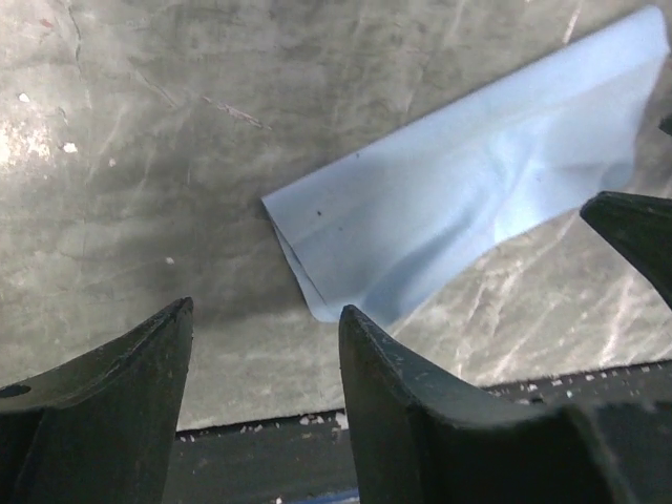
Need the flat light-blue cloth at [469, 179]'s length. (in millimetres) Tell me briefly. Around 143 mm long.
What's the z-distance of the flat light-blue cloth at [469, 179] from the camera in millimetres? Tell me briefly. About 159 mm.
